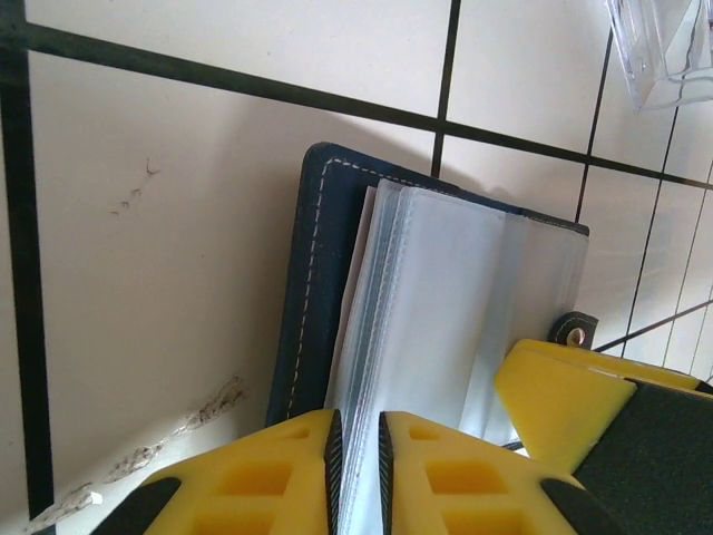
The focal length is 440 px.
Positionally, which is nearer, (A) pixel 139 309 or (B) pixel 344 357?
(A) pixel 139 309

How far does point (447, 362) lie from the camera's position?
137 mm

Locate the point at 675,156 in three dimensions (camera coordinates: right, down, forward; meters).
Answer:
(0.193, -0.068, 0.262)

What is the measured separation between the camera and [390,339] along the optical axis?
115 millimetres

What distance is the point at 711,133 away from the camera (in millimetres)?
296

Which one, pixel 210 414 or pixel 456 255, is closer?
pixel 210 414

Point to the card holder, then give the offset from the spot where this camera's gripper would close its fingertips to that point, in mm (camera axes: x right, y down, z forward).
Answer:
(446, 290), offset (25, -28, 34)

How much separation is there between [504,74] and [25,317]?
5.64 inches

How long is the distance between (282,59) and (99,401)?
7.9cm

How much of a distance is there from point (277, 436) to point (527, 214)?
4.64 inches

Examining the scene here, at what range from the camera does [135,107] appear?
7.8cm

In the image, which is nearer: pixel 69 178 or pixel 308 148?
pixel 69 178

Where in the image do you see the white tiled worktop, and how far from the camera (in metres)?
(168, 246), 0.087 metres

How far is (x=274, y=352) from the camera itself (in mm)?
108

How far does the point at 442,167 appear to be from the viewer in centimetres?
13.3

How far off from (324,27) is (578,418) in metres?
0.115

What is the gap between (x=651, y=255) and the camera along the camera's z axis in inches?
10.67

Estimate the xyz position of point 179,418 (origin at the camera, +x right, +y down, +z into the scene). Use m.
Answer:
(-0.038, 0.033, 0.096)

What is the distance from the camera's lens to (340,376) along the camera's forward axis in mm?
107
